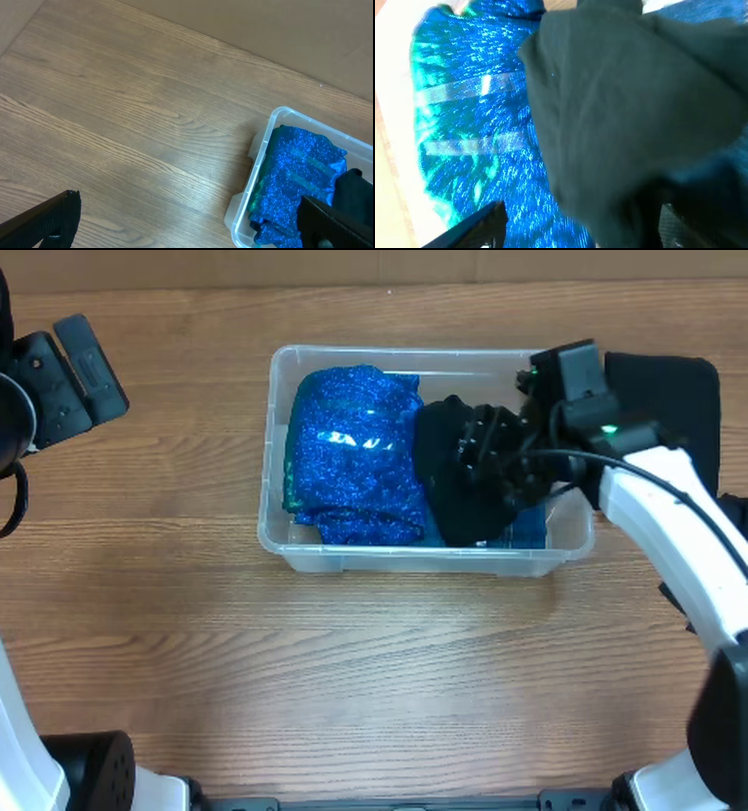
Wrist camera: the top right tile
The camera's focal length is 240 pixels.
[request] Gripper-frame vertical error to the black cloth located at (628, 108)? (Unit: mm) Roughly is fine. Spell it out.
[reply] up by thirty-seven millimetres
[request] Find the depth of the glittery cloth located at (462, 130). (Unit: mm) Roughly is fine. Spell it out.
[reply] one hundred eighty-one millimetres
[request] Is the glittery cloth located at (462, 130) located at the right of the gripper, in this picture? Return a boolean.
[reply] false
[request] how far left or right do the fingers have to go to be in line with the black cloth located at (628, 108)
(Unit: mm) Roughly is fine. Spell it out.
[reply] right by twenty millimetres
